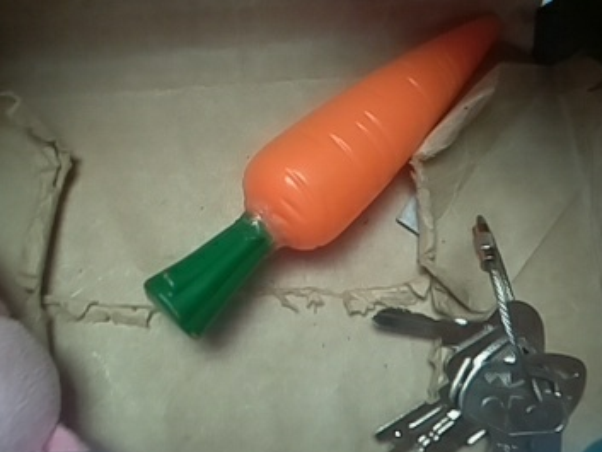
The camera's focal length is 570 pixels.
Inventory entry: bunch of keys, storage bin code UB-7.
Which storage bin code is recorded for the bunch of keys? The recorded storage bin code is UB-7.
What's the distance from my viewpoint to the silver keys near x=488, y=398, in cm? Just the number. 14.1
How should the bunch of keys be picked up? Grasp the bunch firmly by the ring or by several keys together, so that loose keys do not swing or snag.
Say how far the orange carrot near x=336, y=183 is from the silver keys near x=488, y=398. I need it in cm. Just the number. 6.9
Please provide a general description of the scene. An orange carrot-shaped object with a green top lies diagonally on a brown, papery surface with torn edges. A bunch of metal keys on a cable ring lies at the lower right. Part of a rounded pink object is visible at the lower left edge.
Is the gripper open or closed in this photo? This cannot be determined.
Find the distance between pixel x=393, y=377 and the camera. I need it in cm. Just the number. 15.0
